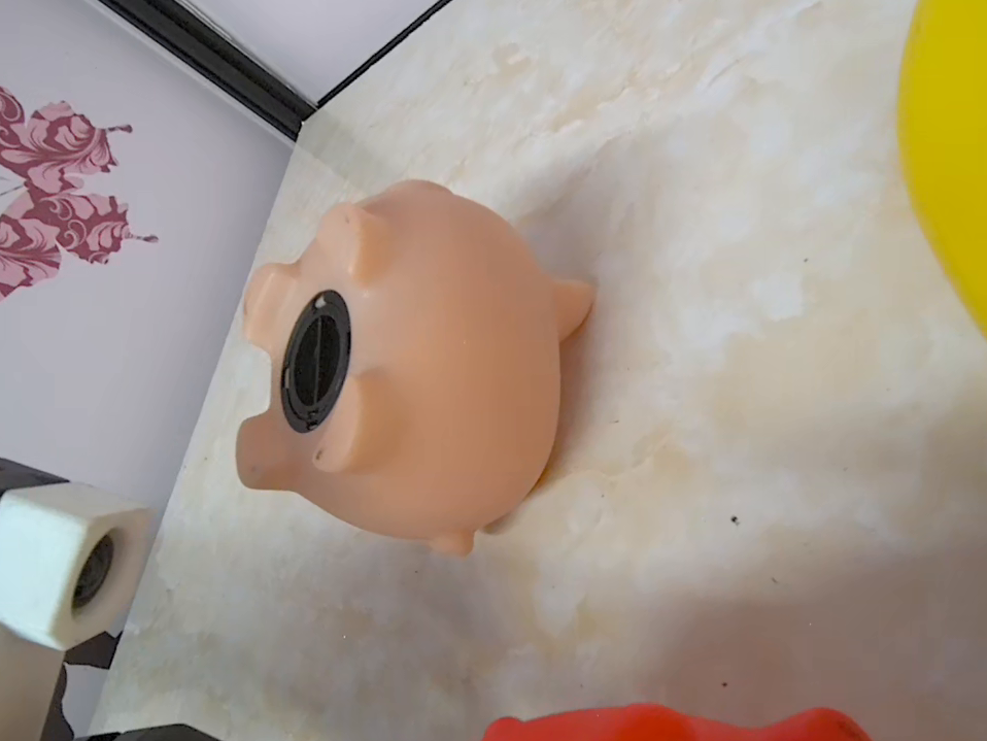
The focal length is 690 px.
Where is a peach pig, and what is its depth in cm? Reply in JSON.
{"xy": [416, 371], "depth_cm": 20.5}
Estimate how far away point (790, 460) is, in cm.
20.1
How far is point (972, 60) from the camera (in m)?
0.10
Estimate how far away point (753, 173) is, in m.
0.24
